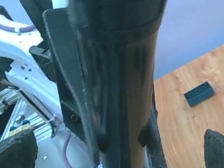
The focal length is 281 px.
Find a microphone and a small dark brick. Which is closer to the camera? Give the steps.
Microphone: at (115, 78), depth: about 13.4 cm
Small dark brick: at (198, 93), depth: about 64.7 cm
Compare the depths: 13.4 < 64.7
Closer to the camera: microphone
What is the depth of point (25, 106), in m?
1.192
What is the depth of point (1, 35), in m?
0.448
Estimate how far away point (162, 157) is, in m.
0.594
